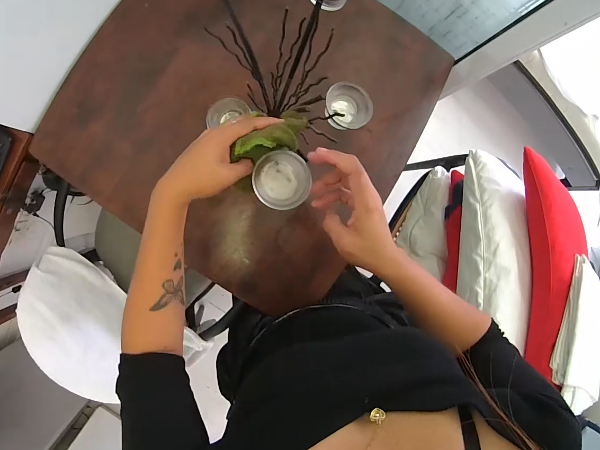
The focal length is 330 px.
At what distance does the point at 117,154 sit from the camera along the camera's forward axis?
559 mm

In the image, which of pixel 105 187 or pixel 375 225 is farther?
pixel 105 187

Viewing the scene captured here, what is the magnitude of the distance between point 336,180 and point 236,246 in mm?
325

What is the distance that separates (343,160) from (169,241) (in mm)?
198

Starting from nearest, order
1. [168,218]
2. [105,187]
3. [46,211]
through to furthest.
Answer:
1. [168,218]
2. [105,187]
3. [46,211]

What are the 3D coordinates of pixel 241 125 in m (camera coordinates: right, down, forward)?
(-0.061, -0.108, 0.337)

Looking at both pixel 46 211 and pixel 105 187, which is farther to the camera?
pixel 46 211

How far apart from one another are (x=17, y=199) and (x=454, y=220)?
1125 mm

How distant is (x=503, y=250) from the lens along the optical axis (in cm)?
57.9

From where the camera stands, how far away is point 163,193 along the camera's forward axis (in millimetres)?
315

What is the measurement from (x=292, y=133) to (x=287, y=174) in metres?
0.048

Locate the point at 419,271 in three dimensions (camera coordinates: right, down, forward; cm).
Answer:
(13.6, 5.0, 34.7)

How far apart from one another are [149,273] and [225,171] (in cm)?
13.6

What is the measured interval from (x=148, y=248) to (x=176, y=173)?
8.7 cm

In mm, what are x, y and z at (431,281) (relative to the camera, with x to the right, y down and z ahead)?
(155, 63, 353)

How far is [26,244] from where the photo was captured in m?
0.952

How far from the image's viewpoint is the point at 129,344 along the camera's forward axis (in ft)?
1.037

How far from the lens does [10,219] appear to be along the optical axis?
0.590 metres

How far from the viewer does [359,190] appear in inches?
12.43

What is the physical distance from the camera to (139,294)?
1.050 feet

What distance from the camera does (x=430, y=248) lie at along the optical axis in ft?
2.757

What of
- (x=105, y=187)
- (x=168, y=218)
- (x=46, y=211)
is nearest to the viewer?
(x=168, y=218)
